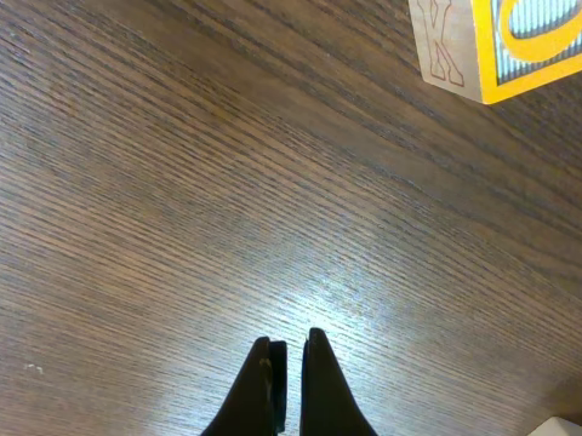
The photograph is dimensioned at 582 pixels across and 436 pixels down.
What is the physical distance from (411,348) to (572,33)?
122 millimetres

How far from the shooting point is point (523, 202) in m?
0.14

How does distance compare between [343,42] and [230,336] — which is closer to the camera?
[343,42]

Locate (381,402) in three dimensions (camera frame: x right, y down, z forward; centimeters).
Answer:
(4.0, 8.3, 17.6)

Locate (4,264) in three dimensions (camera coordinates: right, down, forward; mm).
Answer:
(-92, 15, 122)

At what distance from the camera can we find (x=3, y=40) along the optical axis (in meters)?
0.10

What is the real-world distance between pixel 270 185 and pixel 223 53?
4.0 centimetres

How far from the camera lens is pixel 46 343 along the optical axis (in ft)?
0.46

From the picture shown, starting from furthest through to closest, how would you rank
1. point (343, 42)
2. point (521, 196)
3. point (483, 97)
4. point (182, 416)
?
point (182, 416) → point (521, 196) → point (343, 42) → point (483, 97)

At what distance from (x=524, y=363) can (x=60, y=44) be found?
0.692 ft

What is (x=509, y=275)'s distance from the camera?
0.15 metres

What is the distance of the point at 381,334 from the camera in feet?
0.52

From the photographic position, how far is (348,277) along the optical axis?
142 millimetres

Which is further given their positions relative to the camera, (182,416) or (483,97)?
(182,416)

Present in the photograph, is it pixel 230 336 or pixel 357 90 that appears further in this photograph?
pixel 230 336

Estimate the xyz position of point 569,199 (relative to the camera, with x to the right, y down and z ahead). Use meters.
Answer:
(0.098, -0.007, 0.140)

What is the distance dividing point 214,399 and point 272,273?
0.219ft

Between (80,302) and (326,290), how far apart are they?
0.09 m

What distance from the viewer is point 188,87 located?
0.350 feet

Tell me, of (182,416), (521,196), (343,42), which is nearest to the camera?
(343,42)

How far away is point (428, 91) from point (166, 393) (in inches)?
5.79

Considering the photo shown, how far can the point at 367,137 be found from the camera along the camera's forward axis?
0.393ft

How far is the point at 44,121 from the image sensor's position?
0.344 feet
